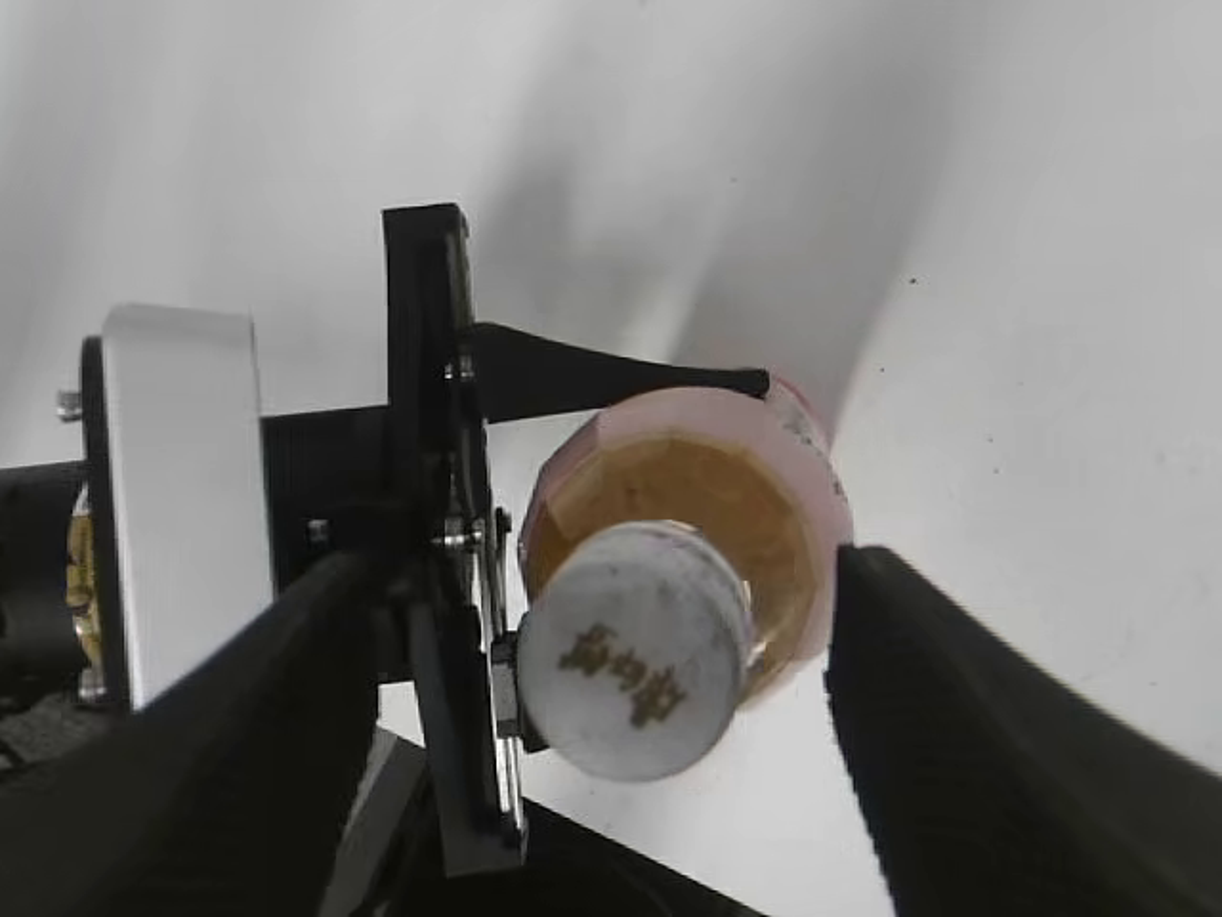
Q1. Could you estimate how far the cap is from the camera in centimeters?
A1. About 11.6 centimeters.

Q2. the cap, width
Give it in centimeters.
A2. About 2.8 centimeters.

